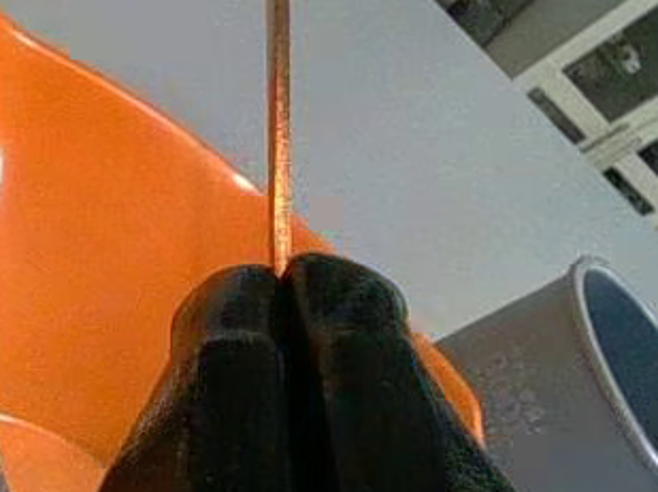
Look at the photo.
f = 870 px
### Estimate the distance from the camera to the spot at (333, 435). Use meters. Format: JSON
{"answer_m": 0.069}

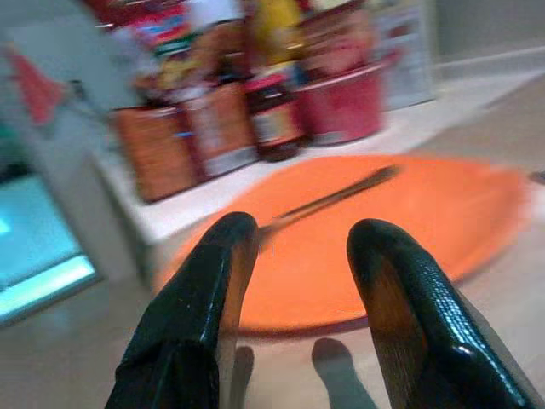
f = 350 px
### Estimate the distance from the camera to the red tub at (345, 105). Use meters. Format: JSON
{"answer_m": 0.422}

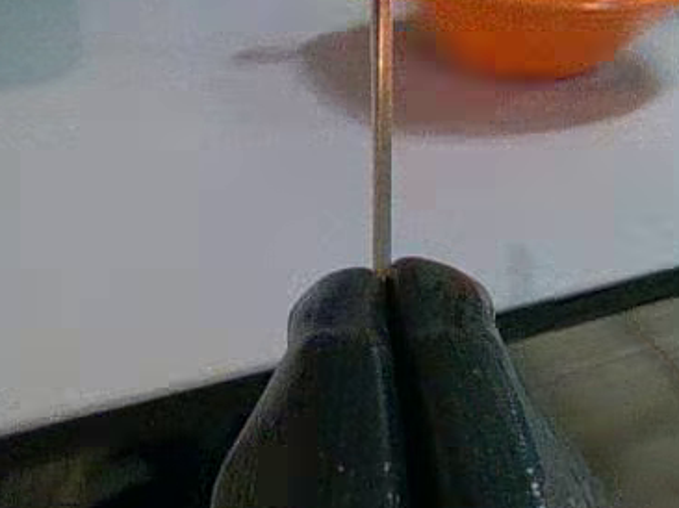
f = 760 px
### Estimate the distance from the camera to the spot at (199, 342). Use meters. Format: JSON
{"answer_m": 0.220}

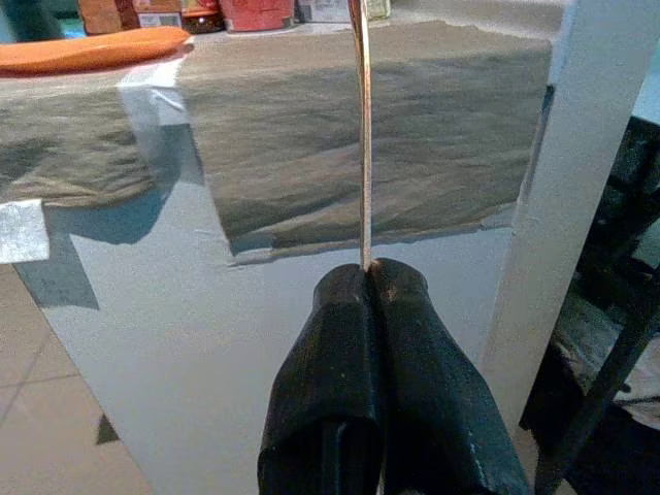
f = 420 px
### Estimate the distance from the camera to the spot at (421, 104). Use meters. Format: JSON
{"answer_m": 0.348}

